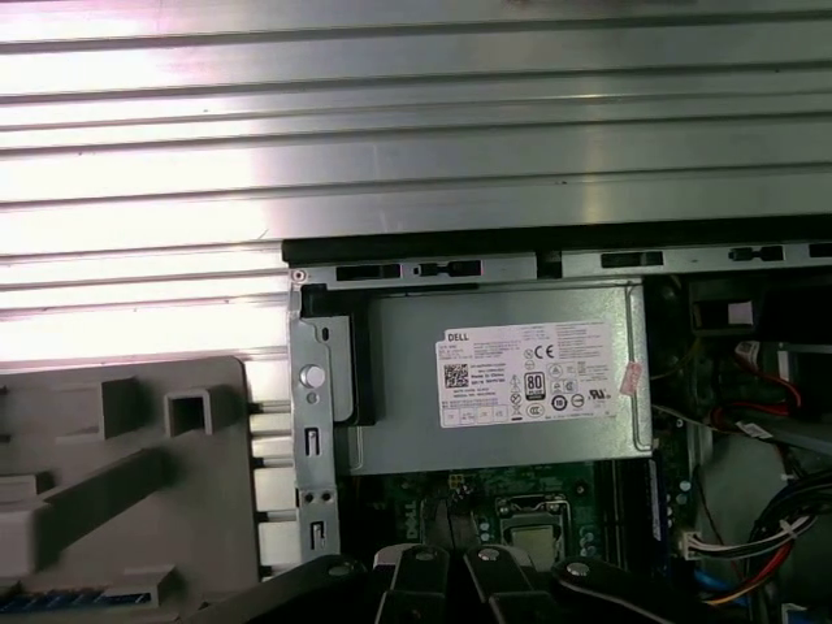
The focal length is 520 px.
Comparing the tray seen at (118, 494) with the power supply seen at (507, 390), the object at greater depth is the tray.
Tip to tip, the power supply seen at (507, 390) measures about 119 mm.
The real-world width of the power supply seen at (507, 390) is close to 78 mm.
